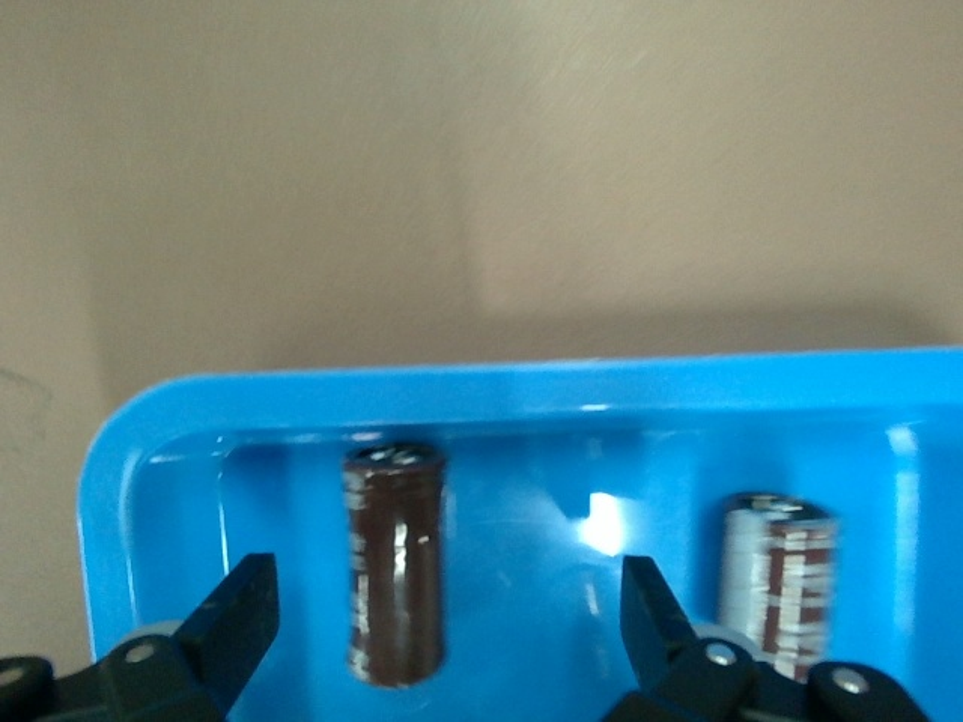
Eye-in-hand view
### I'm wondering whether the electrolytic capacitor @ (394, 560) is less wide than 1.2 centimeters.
no

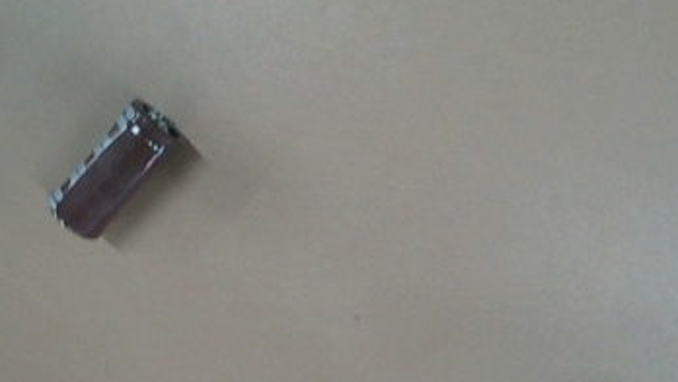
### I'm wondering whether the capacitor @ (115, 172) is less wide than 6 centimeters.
yes

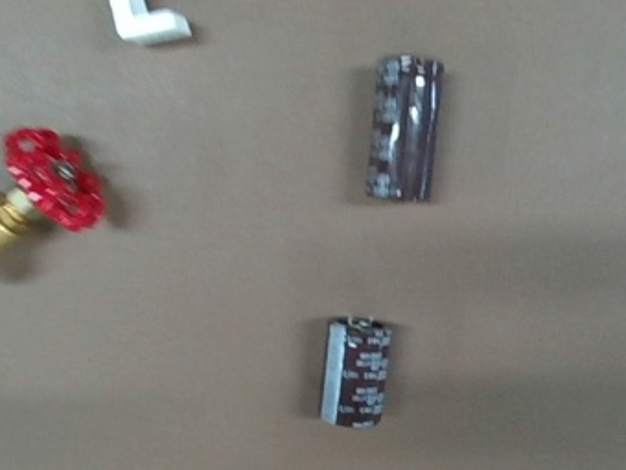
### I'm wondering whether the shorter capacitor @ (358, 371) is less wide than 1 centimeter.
no

